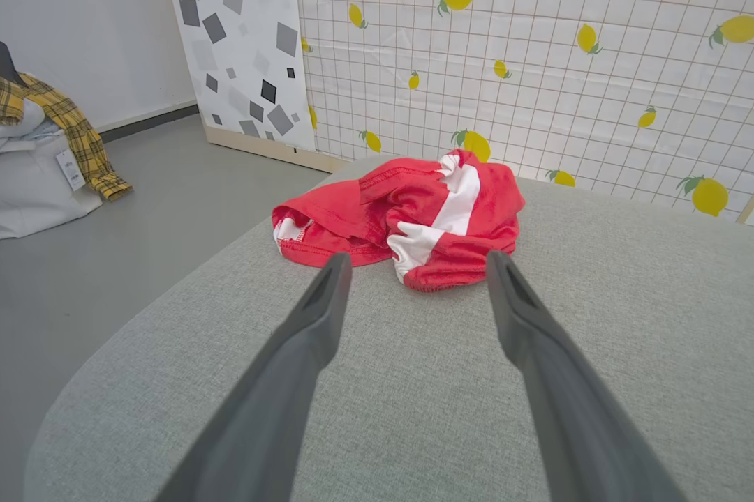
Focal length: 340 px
[INFO] the garment @ 425,215 longest visible dimension (cm): 22.4
[INFO] breadth of the garment @ 425,215 (cm): 10.9
